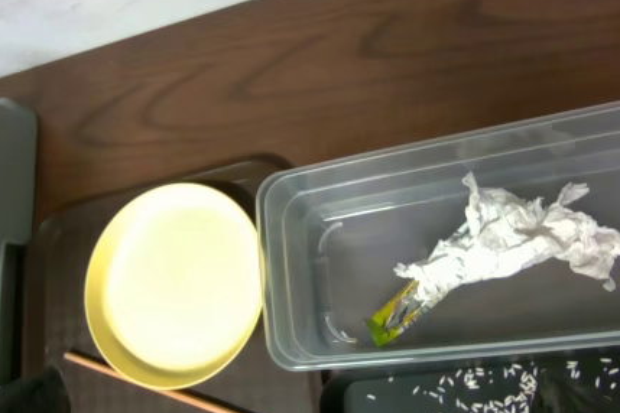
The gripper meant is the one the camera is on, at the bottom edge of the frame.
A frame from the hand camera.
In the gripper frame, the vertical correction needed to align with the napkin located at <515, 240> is 0.060 m down.
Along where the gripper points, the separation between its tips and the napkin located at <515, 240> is 0.213 m.
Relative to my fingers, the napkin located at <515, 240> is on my right.
